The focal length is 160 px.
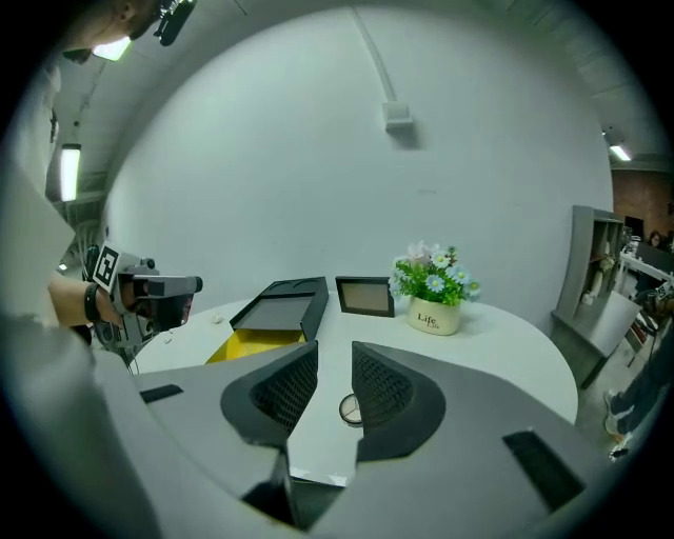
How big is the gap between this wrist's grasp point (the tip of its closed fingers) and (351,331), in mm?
294

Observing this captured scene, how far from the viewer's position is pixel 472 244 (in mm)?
478

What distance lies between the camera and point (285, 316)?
37.2 cm

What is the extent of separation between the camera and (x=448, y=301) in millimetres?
262

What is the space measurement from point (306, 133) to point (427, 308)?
2.140 feet

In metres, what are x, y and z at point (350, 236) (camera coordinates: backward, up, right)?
(-0.551, 0.108, 0.047)

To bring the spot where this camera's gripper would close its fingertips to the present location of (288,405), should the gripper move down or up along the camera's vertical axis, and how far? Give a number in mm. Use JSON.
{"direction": "down", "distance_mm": 20}

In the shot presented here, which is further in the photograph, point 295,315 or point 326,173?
point 326,173

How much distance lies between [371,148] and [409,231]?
1.000 ft

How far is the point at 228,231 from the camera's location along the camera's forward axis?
62.6cm

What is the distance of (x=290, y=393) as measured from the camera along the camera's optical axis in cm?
7.0

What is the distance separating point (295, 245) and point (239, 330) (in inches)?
13.86

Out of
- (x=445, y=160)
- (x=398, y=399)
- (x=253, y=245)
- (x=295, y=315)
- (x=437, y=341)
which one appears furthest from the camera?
(x=253, y=245)

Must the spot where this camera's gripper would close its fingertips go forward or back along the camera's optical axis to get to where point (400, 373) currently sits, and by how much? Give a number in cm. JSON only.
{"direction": "back", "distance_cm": 4.2}

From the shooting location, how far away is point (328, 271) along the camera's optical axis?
23.78 inches

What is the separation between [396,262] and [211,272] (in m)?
0.885

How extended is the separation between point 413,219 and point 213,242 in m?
0.878

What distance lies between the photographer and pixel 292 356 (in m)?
0.083

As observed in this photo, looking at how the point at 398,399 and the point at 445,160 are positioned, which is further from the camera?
the point at 445,160

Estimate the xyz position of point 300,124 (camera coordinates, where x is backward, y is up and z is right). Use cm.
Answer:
(-45.1, 51.1, -12.9)

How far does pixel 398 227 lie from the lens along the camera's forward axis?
0.513 meters

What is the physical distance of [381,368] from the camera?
7.7cm

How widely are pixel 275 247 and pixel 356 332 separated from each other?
44.9 cm

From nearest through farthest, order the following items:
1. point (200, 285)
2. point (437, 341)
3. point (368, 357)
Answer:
point (368, 357) < point (200, 285) < point (437, 341)

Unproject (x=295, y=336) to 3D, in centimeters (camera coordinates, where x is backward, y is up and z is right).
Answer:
(-37.3, -17.4, -10.4)

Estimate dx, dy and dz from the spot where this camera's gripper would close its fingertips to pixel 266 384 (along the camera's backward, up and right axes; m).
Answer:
(0.051, 0.003, -0.023)

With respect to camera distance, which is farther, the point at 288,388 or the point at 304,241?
the point at 304,241
